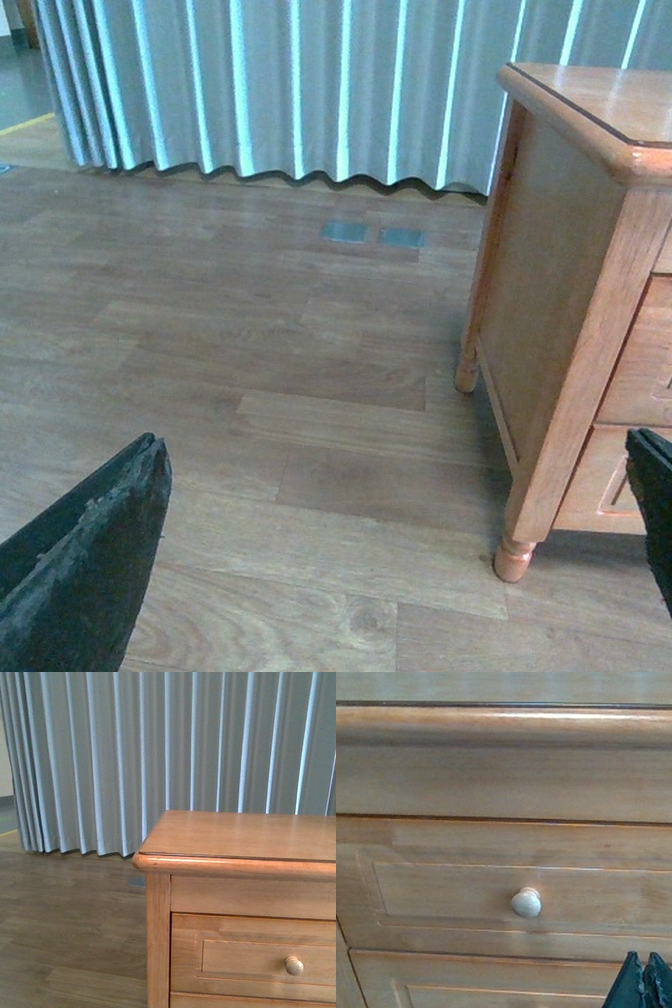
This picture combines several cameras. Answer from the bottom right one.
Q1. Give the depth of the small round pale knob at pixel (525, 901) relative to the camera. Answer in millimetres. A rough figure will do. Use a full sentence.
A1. The camera depth at the small round pale knob at pixel (525, 901) is 411 mm.

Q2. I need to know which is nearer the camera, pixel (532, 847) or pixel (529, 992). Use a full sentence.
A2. From the camera's viewpoint, the closer of pixel (532, 847) and pixel (529, 992) is pixel (532, 847).

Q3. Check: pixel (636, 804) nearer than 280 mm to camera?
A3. Nope

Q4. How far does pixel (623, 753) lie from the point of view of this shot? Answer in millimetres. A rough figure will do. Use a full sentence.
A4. From the viewpoint of this photo, pixel (623, 753) is 345 mm away.

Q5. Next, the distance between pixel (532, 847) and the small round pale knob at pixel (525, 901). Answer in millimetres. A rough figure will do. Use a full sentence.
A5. A string stretched from pixel (532, 847) to the small round pale knob at pixel (525, 901) would measure 45 mm.

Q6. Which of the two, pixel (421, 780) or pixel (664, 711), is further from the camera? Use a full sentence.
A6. Between pixel (421, 780) and pixel (664, 711), the greater distance from the camera belongs to pixel (421, 780).

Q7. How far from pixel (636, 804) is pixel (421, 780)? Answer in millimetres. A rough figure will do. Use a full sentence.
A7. Measured point to point, pixel (421, 780) and pixel (636, 804) are 164 mm apart.

